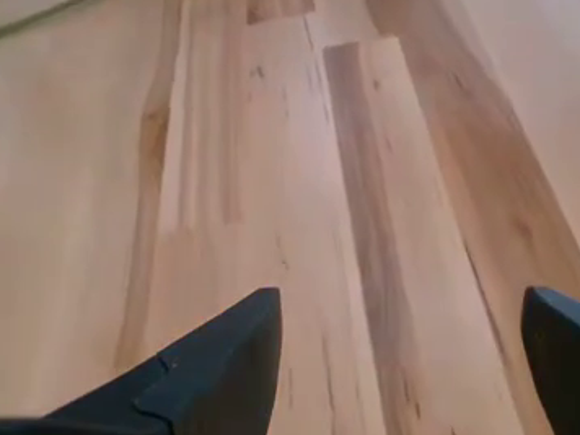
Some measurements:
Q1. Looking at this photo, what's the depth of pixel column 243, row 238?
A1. Approximately 23.6 cm

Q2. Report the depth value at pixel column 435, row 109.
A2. Approximately 25.7 cm

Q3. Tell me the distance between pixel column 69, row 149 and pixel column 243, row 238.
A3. Approximately 12.3 cm

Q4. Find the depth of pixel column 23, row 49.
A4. Approximately 36.8 cm

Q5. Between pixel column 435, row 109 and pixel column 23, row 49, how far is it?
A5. Approximately 27.3 cm

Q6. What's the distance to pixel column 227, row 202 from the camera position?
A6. Approximately 25.0 cm

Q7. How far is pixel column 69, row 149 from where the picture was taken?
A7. Approximately 29.7 cm

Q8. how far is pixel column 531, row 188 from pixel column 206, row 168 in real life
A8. Approximately 15.3 cm

